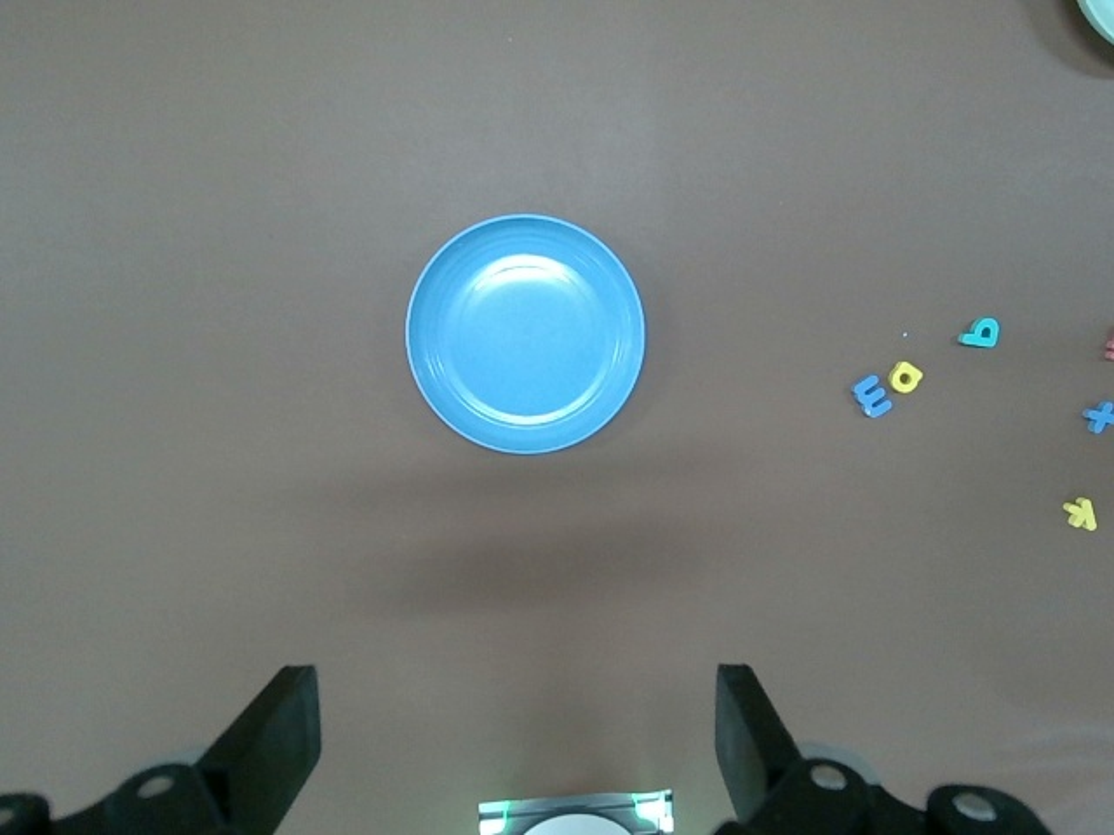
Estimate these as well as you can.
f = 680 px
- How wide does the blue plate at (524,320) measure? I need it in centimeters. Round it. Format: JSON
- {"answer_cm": 20}
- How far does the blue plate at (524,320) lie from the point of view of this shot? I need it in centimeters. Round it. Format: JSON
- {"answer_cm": 57}
